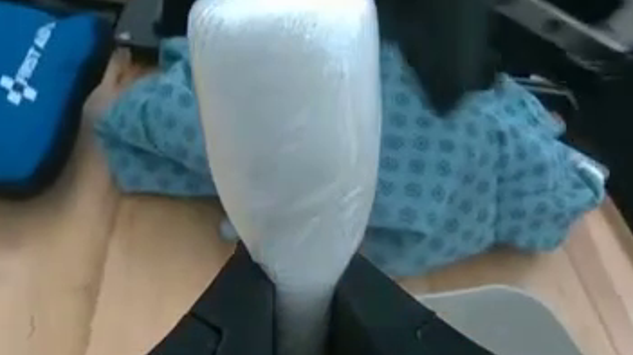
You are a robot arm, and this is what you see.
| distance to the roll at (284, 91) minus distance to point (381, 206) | -24.6 centimeters |
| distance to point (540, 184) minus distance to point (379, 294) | 30.9 centimeters |
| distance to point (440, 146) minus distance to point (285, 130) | 25.8 centimeters |
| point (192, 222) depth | 38.4 centimeters |
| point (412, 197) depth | 33.5 centimeters |
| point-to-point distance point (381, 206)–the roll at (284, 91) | 25.1 centimeters |
